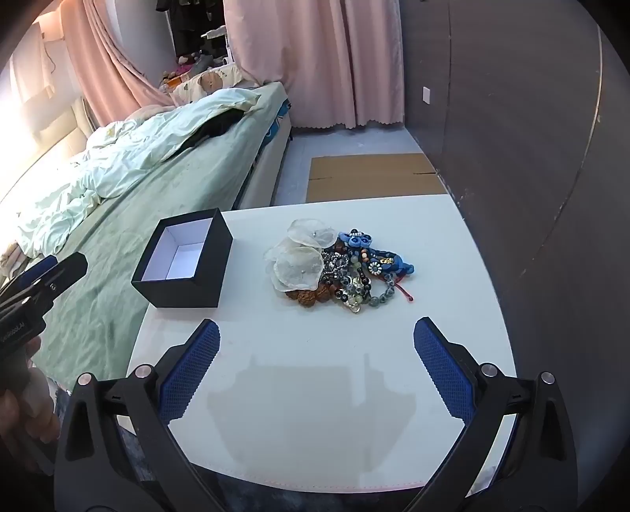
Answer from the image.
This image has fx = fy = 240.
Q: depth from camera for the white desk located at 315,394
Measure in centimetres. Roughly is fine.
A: 20 cm
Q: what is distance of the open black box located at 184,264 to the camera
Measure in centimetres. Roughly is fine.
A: 33 cm
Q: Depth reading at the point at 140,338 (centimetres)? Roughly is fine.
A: 25 cm
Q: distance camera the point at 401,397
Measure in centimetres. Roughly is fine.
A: 18 cm
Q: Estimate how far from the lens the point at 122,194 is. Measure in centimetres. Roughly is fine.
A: 55 cm
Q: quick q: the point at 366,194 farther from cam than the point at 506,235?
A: Yes
